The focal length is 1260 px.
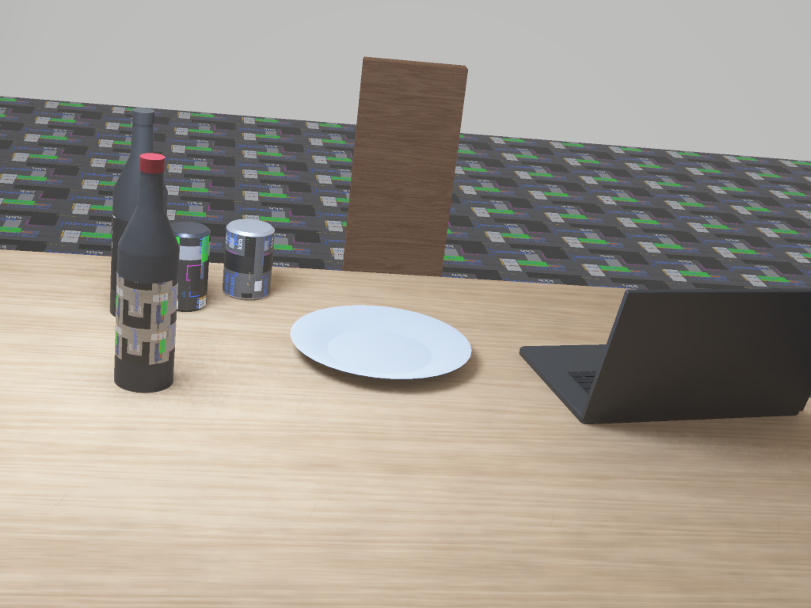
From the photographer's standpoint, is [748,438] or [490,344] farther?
[490,344]

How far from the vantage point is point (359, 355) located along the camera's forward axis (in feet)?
5.842

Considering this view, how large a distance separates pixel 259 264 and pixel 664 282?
2.996m

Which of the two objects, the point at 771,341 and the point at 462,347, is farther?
the point at 462,347

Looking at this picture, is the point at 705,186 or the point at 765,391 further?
the point at 705,186

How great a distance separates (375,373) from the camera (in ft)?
5.661

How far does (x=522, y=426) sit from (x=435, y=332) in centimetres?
27.5

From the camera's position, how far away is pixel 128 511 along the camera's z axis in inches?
52.78

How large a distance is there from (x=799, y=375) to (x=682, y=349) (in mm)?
205

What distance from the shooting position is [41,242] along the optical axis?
432.5 cm

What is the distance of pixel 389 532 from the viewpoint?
1360 millimetres

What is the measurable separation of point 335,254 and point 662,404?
9.676ft

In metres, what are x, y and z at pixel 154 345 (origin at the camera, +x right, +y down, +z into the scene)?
(-0.316, 0.052, 1.585)

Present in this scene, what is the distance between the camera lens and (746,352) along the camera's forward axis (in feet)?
5.432

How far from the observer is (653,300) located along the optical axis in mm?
1553

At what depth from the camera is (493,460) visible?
154.0 centimetres

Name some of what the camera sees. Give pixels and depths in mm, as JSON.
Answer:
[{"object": "laptop", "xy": [688, 358], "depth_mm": 1634}, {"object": "bottle", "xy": [146, 289], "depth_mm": 1553}]

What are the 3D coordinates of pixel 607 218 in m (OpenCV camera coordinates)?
(0.858, -0.362, 5.356)
